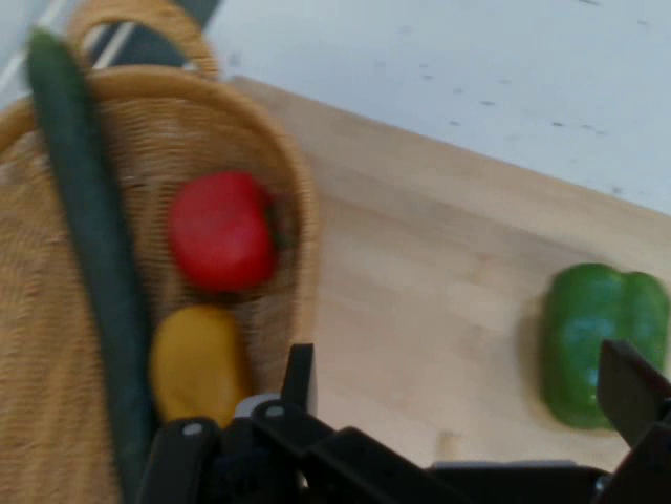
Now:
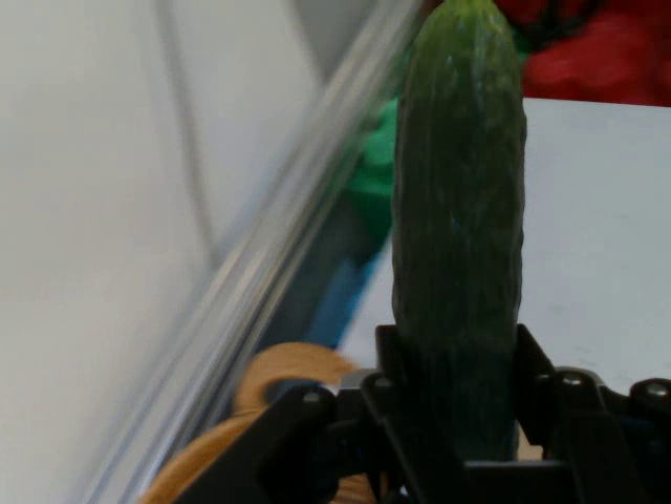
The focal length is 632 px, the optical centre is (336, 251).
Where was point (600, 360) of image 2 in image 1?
[430, 68]
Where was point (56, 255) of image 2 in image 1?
out of view
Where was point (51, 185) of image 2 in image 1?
out of view
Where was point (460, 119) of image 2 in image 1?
moved
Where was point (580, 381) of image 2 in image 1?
on the gripper
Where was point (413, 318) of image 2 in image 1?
moved
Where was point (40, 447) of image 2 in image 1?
out of view
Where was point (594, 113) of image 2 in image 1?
out of view
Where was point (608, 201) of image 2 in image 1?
out of view
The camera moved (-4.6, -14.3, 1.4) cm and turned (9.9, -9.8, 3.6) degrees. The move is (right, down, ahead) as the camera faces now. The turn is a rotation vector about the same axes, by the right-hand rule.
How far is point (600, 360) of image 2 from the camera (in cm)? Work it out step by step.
Same point in image 1: (430, 68)
Lens distortion: small
Without the rotation = (430, 68) rotated by (-9.9, 9.8, -3.6) degrees = (531, 168)
Shift in y = 168 - 360 = -192 px
Pixels from centre = 168 - 251 = -83 px
Depth = (focal length * move down - pixels from centre * move ahead) / shift = (632 * (-14.3) - (-83) * 1.4) / (-192) = (-9037.6 - (-116.2)) / (-192) = -8921.4 / (-192) = 46.5 cm
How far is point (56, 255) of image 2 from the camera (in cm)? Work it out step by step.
Same point in image 1: out of view, so can't triangulate
Depth by eye ≈ 52.9 cm
